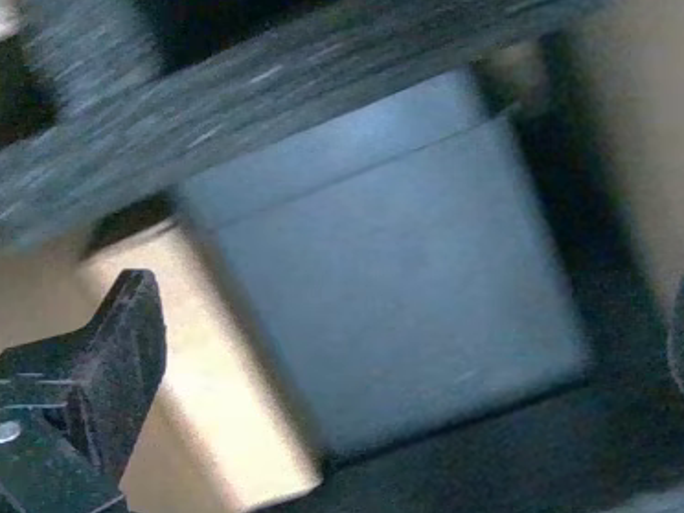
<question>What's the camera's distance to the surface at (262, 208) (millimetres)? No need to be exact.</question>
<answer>Approximately 394 millimetres.</answer>
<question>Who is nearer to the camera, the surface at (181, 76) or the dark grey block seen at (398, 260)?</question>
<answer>The surface at (181, 76) is closer to the camera.</answer>
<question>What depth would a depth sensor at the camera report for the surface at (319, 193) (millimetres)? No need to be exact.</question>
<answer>Approximately 388 millimetres.</answer>
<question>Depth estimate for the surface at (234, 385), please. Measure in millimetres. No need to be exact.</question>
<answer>Close to 421 millimetres.</answer>
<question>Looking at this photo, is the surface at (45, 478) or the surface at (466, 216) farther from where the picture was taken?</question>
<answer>It would be the surface at (466, 216).</answer>
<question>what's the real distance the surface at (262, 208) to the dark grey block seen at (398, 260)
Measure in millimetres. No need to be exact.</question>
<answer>It's about 73 millimetres.</answer>
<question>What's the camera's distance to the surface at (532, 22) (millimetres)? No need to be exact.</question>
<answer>Approximately 242 millimetres.</answer>
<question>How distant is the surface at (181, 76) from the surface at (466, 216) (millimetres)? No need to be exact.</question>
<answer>About 183 millimetres apart.</answer>
